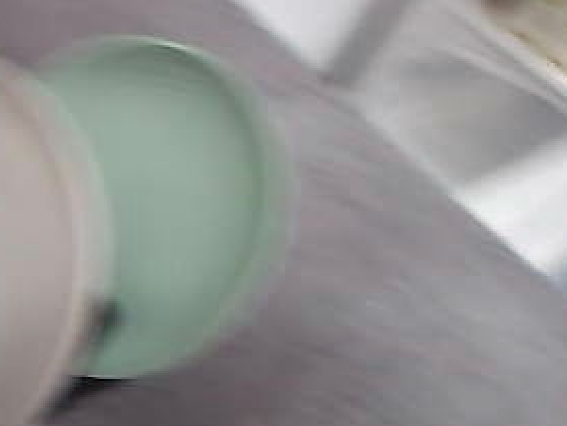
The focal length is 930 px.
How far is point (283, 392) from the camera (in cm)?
66.9
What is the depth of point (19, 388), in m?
0.43
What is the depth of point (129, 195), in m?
0.58
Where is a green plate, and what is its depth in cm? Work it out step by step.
Position in the image: (172, 128)
Endpoints: (151, 40), (195, 352)
Size in pixels = sqrt((195 - 151)^2 + (352 - 40)^2) = 315 px
Real size ≈ 19.0 cm
Depth = focal length * real size / size in pixels = 930 * 19.0 / 315 = 56.1 cm
